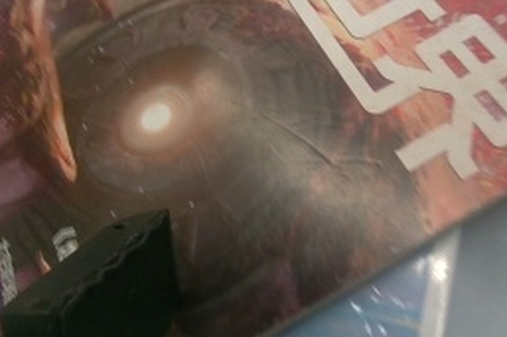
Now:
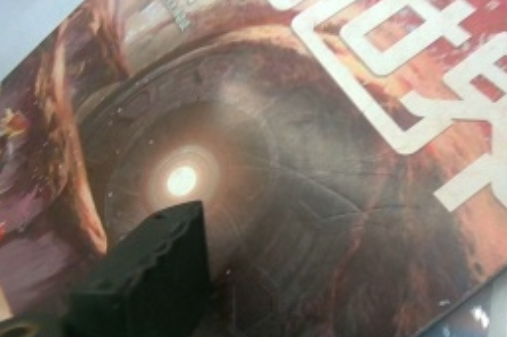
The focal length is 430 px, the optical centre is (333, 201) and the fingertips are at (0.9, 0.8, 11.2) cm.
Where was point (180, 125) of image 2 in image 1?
[160, 66]
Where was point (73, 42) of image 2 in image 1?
out of view
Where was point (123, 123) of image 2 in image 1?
[104, 61]
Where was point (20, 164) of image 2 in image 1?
out of view
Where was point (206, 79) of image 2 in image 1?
[190, 26]
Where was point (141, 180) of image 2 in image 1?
[116, 115]
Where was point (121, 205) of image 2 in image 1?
[94, 137]
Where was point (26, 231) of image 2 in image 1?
out of view
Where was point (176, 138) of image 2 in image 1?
[155, 78]
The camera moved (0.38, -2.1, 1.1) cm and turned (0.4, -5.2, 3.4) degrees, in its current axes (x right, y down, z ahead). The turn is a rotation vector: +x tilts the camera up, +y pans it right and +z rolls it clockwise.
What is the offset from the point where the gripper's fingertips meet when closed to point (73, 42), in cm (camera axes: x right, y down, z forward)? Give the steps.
Same point in image 1: out of view, so can't triangulate
Depth by eye ~ 17.7 cm
Right of the camera ~ -10.8 cm
Down from the camera ~ -6.7 cm
From the fingertips = (right, down, depth) - fingertips = (-10.8, -6.7, 17.7) - (0.9, 0.8, 11.2) = (-11.7, -7.5, 6.5) cm
Is that point where the fingertips would close? no
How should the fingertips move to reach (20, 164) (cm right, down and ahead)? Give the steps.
Same point in image 1: out of view, so can't triangulate
Depth by eye ~ 15.5 cm
Right of the camera = (x - centre x) * depth / focal length = (20 - 333) * 15.5 / 430 = -11.3 cm
Down from the camera = (y - centre y) * depth / focal length = (164 - 201) * 15.5 / 430 = -1.3 cm
From the fingertips = (right, down, depth) - fingertips = (-11.3, -1.3, 15.5) - (0.9, 0.8, 11.2) = (-12.2, -2.1, 4.3) cm
Is that point where the fingertips would close? no
